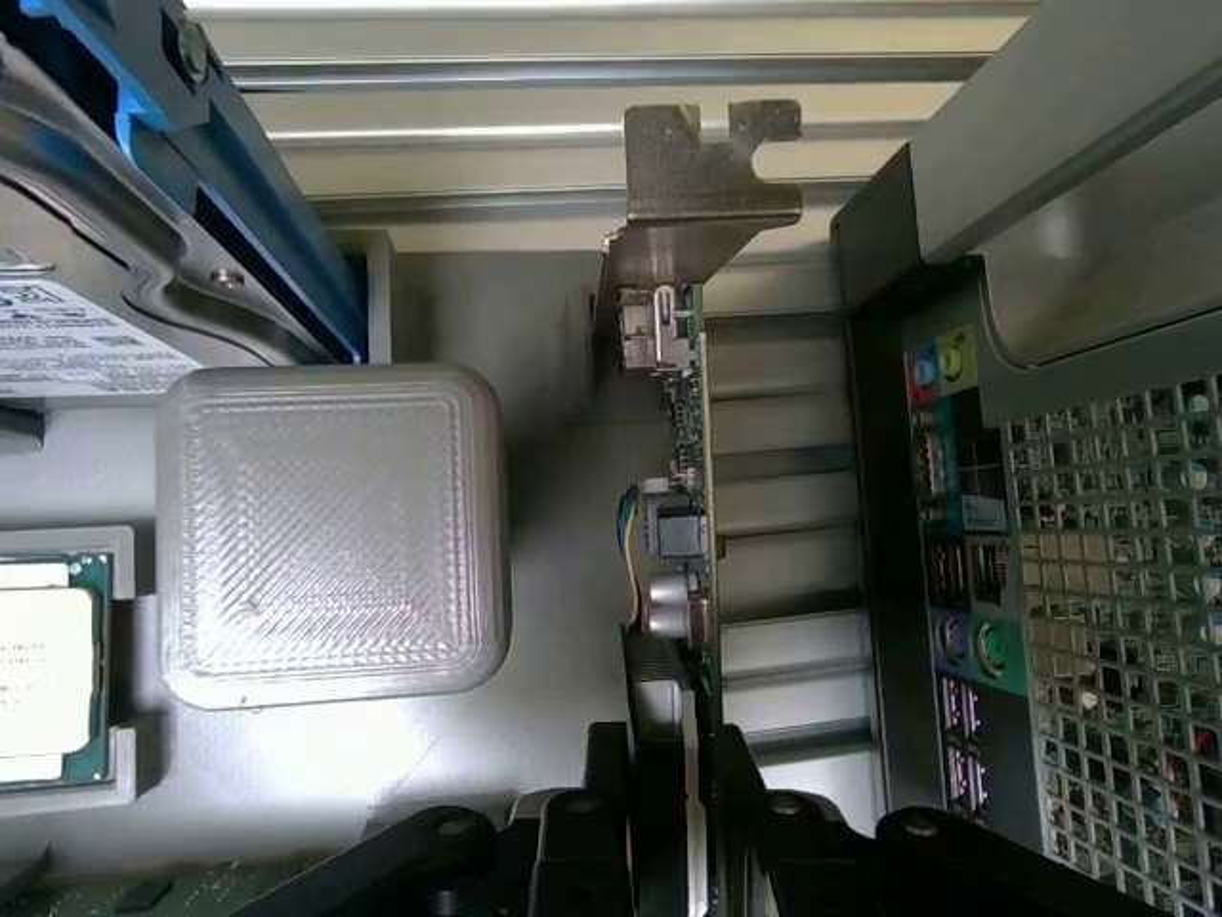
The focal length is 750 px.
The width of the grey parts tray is 28 millimetres.
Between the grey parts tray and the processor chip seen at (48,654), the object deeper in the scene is the processor chip.
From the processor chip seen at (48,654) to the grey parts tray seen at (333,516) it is 158 millimetres.
